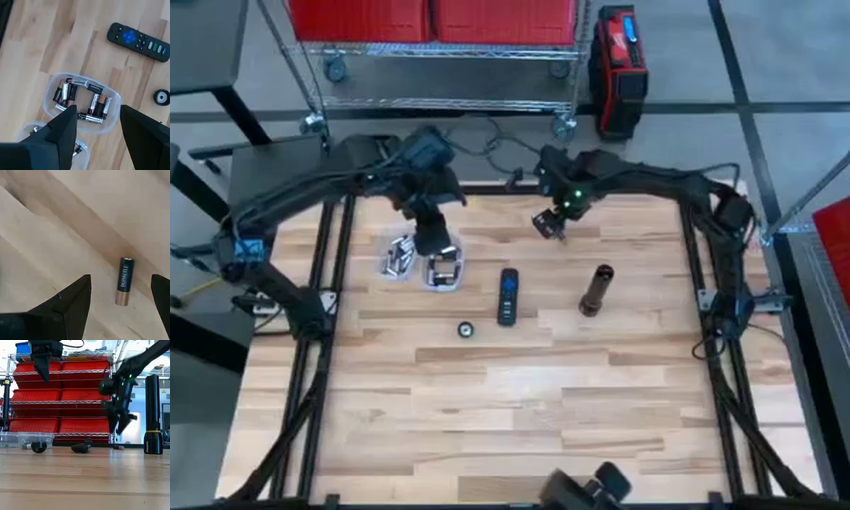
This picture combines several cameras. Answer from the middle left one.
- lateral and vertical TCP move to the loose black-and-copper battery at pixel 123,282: right: 0 in, down: 1 in
